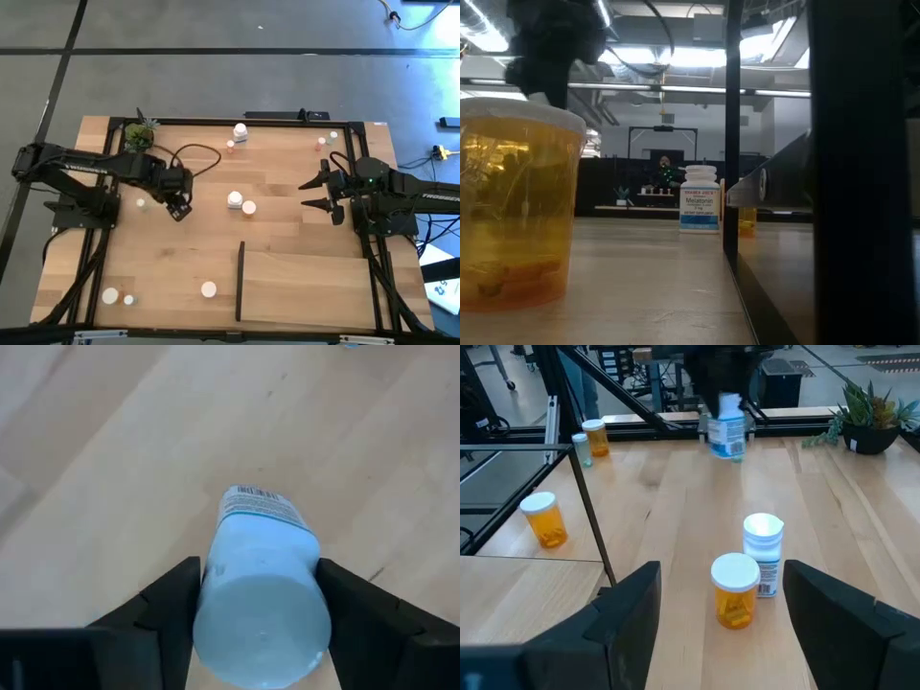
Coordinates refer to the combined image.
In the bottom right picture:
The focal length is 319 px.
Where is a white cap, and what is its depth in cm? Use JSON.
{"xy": [736, 570], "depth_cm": 29.4}
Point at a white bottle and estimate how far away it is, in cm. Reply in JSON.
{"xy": [763, 553], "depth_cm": 31.5}
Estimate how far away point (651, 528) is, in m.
0.462
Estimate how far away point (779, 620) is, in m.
0.324
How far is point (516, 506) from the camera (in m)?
0.539
